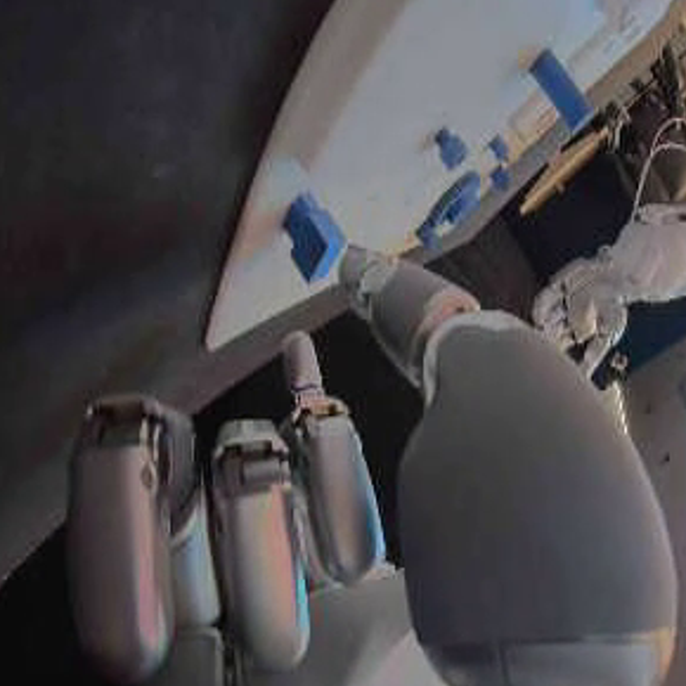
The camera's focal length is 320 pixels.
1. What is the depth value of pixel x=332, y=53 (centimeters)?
Somewhere near 8.2 cm.
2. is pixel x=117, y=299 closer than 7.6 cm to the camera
No
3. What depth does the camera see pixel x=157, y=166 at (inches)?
It's 3.3 in away.
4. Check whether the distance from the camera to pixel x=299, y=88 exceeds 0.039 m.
Yes
